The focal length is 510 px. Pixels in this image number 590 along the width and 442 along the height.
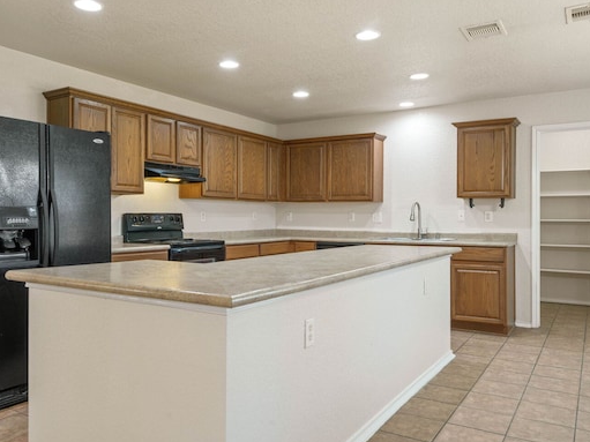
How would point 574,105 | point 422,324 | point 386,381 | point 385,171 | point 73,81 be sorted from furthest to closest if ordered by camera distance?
point 385,171 > point 574,105 > point 73,81 > point 422,324 > point 386,381

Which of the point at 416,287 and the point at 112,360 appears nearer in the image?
the point at 112,360

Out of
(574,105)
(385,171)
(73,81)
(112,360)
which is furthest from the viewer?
(385,171)

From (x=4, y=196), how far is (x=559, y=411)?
342 centimetres

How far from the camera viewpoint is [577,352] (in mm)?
4280

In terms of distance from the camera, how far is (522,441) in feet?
8.43

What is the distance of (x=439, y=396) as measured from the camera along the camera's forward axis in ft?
10.4

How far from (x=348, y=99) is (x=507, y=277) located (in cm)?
238

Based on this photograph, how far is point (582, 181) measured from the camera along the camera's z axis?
6.57 meters

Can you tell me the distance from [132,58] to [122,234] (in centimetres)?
160

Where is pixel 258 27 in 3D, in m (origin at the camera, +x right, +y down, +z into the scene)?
(-0.24, -1.27, 3.30)

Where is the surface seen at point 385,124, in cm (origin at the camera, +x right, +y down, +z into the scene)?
(107, -116, 607)

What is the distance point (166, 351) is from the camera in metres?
1.64

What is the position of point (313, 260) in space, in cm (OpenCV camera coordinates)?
(9, 19, 253)

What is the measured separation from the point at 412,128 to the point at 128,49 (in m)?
3.41

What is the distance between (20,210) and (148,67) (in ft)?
5.76

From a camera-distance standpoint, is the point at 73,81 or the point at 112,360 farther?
the point at 73,81

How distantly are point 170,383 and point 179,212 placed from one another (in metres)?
3.81

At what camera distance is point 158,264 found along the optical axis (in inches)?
90.3

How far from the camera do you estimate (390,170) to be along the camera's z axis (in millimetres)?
6061

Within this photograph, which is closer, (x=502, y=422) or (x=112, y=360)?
(x=112, y=360)

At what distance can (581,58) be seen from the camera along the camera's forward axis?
4.00 m

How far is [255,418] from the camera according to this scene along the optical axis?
167 centimetres
